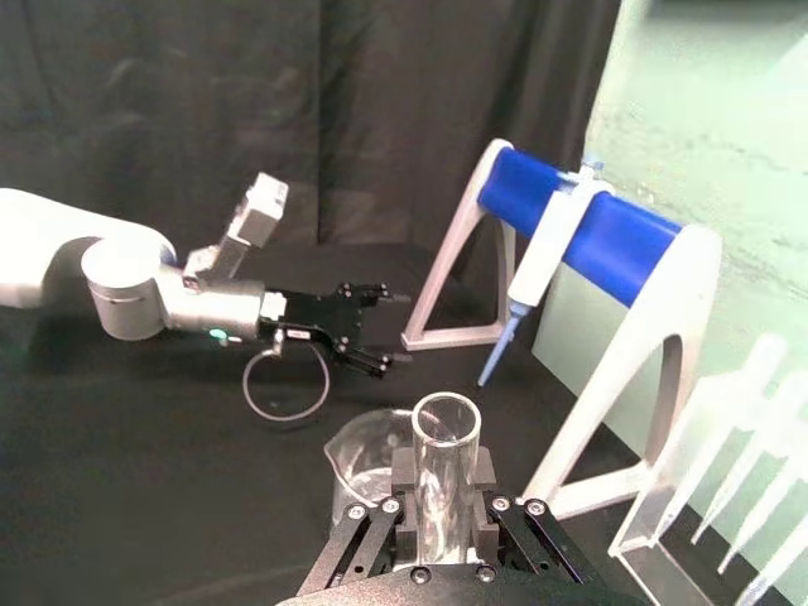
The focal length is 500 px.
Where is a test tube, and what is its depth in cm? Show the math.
Pixel: (445, 417)
Opposite edges: (415, 478), (474, 478)
Apparent size = 474 - 415 = 59 px
Real size: about 1.6 cm
Depth = focal length * real size / apparent size = 500 * 1.6 / 59 = 13.6 cm
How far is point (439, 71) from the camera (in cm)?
82.3
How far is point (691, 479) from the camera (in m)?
0.364
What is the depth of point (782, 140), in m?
0.629
